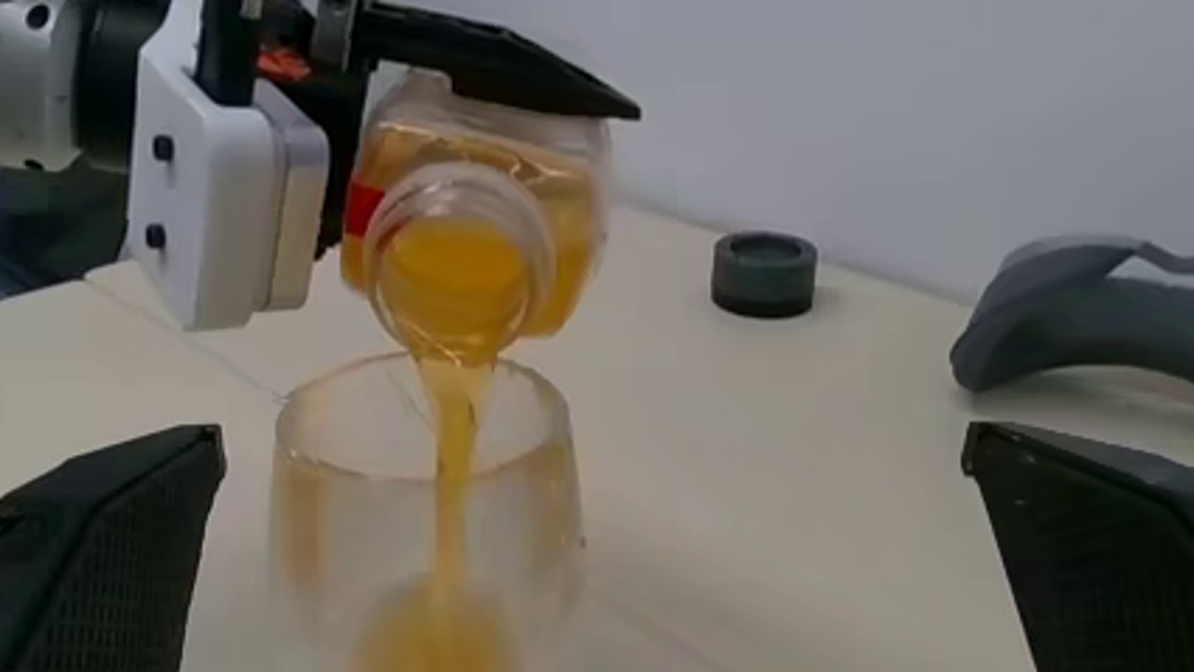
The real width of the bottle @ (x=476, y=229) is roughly 6 centimetres.
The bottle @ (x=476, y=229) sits 23 centimetres from the camera.
